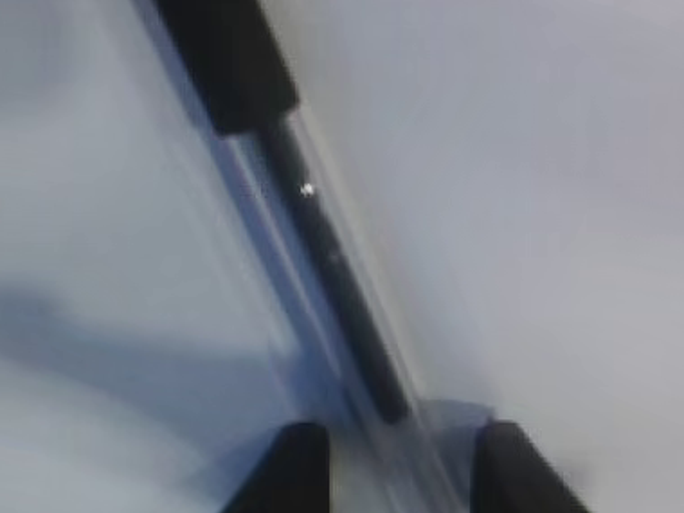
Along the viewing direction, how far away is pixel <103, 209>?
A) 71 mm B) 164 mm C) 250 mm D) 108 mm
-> D
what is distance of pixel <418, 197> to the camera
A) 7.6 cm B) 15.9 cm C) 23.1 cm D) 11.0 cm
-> D
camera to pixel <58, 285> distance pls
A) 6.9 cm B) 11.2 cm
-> B
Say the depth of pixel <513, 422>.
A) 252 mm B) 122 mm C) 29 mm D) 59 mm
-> B
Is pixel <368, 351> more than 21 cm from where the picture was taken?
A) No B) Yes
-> A
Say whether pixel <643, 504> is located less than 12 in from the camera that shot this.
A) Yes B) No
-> A
